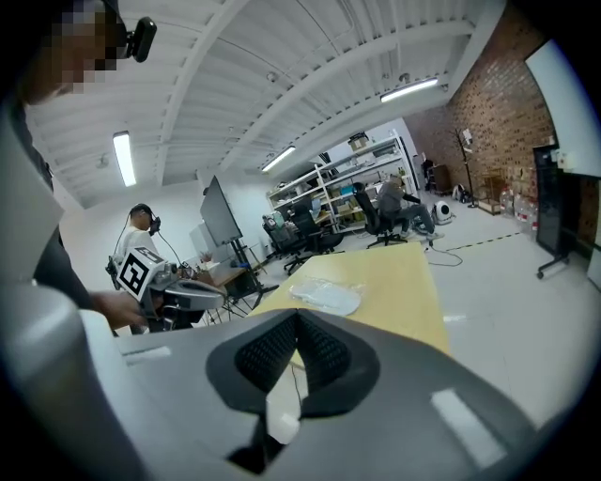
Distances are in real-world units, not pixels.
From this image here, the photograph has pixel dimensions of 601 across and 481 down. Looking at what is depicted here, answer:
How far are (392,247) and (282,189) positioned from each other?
3.75 meters

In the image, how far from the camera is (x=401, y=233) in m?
2.17

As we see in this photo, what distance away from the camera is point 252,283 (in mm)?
2317

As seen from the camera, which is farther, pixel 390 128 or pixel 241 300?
pixel 390 128

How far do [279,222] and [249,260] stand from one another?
1274 millimetres

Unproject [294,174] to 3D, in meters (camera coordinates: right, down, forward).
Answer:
(-0.194, -2.269, 4.772)

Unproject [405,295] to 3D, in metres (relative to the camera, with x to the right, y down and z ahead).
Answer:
(0.283, 0.154, 0.315)

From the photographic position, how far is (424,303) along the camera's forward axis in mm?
257

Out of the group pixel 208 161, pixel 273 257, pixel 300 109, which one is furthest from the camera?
pixel 273 257

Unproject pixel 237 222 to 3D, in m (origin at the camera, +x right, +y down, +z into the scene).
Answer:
(-1.540, -0.394, 3.304)

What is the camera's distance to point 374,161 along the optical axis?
8.834ft

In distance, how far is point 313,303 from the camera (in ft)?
1.43

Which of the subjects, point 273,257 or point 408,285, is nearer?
point 408,285

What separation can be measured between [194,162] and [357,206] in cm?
379.2

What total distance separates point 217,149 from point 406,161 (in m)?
3.76

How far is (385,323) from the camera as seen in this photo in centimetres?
26.8

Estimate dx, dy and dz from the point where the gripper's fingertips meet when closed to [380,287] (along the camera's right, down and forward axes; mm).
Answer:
(258, 101, 285)

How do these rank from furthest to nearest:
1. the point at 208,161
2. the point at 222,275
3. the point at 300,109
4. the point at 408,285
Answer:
the point at 208,161 → the point at 300,109 → the point at 222,275 → the point at 408,285

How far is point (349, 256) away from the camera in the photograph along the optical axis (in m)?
0.69

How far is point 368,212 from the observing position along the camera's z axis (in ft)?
6.51

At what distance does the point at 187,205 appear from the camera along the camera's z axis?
98.17 inches

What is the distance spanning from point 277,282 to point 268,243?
1.79 meters

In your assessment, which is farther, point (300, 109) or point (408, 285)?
point (300, 109)

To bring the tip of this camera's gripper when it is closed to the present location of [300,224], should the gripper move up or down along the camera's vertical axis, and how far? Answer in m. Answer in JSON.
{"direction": "up", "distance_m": 0.262}

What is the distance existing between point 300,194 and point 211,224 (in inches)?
94.77

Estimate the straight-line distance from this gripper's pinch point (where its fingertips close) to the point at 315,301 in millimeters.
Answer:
367

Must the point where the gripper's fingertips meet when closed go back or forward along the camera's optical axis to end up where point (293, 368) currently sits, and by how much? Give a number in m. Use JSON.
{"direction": "forward", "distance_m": 0.151}
